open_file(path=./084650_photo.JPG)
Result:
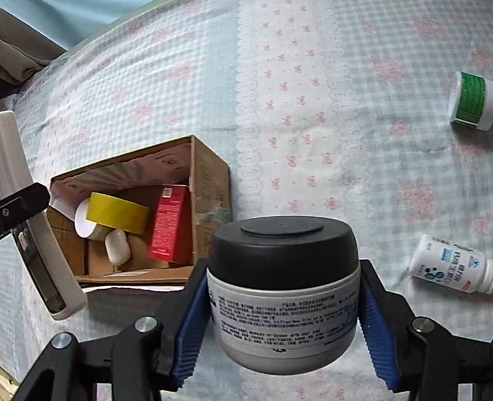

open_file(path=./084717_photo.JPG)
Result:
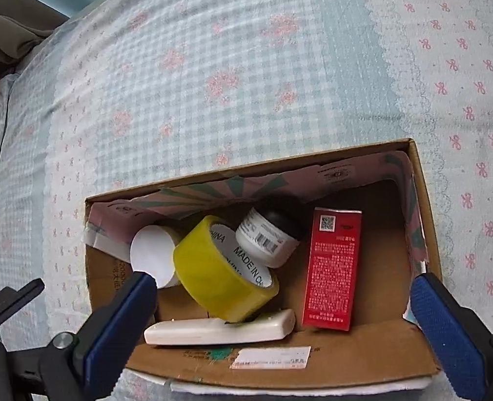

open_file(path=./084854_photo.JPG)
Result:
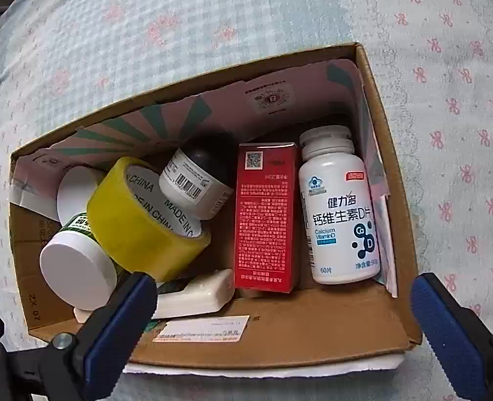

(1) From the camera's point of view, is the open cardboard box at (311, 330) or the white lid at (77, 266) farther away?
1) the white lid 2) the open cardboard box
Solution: 1)
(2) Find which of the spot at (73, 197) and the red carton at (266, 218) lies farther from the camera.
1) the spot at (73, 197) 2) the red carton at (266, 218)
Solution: 1)
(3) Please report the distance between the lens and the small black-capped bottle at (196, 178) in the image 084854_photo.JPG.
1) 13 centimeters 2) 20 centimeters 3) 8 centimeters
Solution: 2)
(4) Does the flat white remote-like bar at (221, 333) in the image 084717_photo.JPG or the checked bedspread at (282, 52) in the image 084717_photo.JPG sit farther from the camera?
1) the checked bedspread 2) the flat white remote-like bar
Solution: 1)
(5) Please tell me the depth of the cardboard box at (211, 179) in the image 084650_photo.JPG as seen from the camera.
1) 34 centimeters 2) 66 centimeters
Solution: 1)
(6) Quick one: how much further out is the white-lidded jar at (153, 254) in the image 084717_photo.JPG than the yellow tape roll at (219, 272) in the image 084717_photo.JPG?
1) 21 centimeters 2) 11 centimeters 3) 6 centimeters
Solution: 3)
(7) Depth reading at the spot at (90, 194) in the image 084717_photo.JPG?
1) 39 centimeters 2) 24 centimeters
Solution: 1)
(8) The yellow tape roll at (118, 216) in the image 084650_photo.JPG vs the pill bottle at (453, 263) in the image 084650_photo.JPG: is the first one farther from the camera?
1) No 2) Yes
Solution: 2)
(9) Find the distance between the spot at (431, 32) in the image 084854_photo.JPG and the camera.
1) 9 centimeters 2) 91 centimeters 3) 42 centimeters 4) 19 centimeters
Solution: 4)
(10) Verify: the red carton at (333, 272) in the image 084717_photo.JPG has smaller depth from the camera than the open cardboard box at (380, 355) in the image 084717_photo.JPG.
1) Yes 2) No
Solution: 2)
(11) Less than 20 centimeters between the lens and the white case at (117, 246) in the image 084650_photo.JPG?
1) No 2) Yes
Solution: 1)
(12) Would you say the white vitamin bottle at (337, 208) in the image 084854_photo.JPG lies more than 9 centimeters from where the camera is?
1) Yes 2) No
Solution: 1)
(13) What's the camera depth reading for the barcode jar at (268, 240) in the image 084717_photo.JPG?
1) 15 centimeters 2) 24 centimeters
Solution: 2)
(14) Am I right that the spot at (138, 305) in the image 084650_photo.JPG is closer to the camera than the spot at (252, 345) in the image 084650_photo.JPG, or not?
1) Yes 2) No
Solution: 2)
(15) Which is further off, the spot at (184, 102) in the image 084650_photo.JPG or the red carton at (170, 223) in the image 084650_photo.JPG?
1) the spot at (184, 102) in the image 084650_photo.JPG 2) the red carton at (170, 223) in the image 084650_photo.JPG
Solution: 1)
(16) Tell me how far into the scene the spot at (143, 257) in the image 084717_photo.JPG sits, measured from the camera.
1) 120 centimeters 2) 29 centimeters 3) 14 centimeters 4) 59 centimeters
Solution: 2)
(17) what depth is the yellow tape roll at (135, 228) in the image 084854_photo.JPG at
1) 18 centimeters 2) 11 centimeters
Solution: 1)
